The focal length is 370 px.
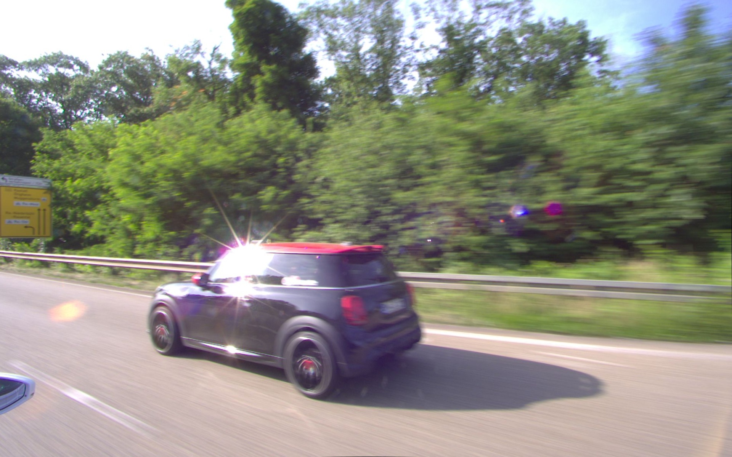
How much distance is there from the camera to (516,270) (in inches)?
419

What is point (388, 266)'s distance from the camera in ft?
11.3

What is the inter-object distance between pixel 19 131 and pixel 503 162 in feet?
121

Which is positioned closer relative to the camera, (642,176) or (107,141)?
(642,176)

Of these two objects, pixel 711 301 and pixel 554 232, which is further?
pixel 554 232

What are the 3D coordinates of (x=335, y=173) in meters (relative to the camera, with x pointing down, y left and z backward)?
(-2.22, 1.15, -13.91)

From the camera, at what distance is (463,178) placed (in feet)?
38.5

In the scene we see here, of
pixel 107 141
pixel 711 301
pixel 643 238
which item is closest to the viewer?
pixel 711 301

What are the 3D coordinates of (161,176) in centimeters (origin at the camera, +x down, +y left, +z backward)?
(-240, 861, -1575)

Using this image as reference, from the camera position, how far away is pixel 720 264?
9.81m

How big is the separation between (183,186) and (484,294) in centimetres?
1331

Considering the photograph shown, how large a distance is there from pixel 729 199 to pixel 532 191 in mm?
4990

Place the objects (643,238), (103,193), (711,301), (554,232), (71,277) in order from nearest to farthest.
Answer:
(711,301), (643,238), (554,232), (71,277), (103,193)

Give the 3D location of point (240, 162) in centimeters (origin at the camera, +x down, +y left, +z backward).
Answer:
(-308, 555, -1645)

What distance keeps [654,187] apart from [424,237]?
600 centimetres

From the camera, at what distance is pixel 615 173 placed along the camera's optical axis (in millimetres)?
11307

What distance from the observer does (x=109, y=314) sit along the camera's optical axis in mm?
7239

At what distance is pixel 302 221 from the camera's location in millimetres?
16239

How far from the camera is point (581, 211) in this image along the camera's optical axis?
36.6 feet

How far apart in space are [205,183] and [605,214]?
14.6 meters

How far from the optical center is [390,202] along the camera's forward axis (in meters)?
14.1

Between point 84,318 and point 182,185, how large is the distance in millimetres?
9983

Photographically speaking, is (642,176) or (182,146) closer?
(642,176)
